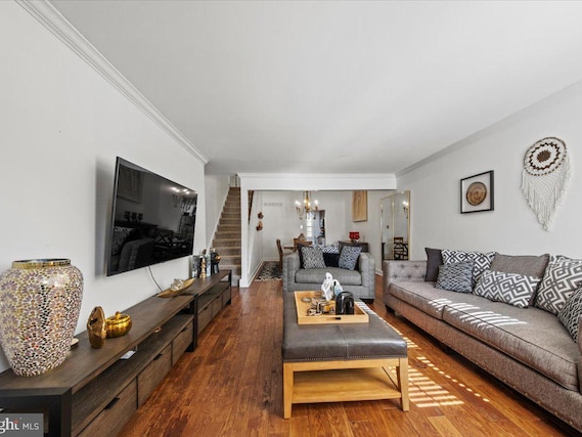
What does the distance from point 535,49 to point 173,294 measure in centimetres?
335

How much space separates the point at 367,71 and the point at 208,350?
277cm

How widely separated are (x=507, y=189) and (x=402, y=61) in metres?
2.14

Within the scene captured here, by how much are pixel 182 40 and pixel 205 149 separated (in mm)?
2178

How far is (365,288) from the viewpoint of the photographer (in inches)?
158

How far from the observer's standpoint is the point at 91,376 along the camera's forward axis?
1.17m

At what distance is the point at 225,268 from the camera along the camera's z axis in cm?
541

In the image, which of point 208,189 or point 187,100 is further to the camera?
point 208,189

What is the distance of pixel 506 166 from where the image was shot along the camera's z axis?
112 inches

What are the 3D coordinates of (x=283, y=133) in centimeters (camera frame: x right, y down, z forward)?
(-8, -101, 309)

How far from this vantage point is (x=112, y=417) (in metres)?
1.35

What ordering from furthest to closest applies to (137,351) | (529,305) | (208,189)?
1. (208,189)
2. (529,305)
3. (137,351)

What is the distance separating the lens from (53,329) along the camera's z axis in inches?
44.9

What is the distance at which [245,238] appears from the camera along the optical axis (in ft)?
17.1

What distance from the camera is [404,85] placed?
6.70 feet

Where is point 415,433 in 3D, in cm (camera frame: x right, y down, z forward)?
(71, 122, 145)

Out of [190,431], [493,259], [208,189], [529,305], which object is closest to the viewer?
[190,431]

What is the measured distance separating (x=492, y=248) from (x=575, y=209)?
0.96 metres

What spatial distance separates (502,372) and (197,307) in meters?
2.59

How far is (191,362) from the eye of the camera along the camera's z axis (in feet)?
7.54

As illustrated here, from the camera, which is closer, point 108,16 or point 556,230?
point 108,16

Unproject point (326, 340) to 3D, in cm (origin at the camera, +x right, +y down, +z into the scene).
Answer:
(23, 77, 164)
